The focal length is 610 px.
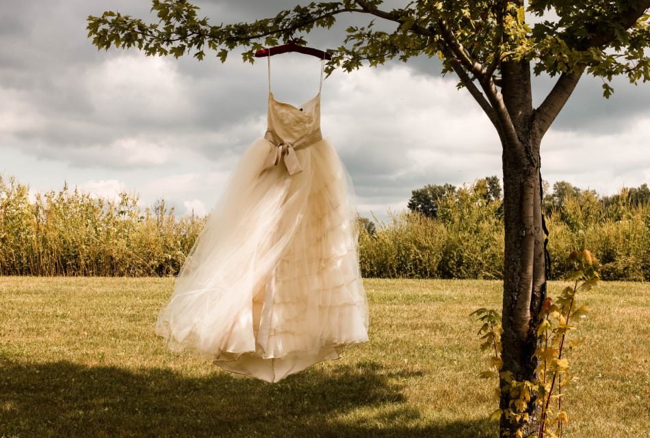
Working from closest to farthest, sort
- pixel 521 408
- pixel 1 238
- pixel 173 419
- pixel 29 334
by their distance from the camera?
pixel 521 408
pixel 173 419
pixel 29 334
pixel 1 238

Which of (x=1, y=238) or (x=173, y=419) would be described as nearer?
(x=173, y=419)

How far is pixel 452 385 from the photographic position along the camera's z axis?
533cm

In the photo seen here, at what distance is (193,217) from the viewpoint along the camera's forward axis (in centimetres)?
1309

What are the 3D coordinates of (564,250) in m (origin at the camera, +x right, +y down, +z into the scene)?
(4.89, 0.64, 12.53)

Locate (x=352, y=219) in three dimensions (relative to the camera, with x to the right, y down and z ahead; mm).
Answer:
(172, 2, 3891)

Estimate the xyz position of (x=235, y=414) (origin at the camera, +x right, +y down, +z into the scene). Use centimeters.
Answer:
(-69, 150, 470)

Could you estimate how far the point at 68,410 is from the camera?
4727mm

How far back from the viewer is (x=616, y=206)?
14000 millimetres

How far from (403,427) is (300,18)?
2896 millimetres

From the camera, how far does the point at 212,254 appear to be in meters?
3.70

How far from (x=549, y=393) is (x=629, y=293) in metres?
7.69

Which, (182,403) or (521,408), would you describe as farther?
(182,403)

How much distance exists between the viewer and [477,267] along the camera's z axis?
12.4 meters

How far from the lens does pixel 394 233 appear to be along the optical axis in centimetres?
1276

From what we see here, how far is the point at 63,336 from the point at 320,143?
15.5 feet

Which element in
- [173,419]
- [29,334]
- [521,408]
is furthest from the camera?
[29,334]

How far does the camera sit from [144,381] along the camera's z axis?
5461mm

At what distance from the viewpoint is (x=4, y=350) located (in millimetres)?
6422

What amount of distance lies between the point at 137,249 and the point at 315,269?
924 centimetres

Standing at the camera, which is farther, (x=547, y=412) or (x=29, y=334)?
(x=29, y=334)

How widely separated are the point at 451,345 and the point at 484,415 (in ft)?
6.67

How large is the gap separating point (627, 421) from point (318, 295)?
106 inches
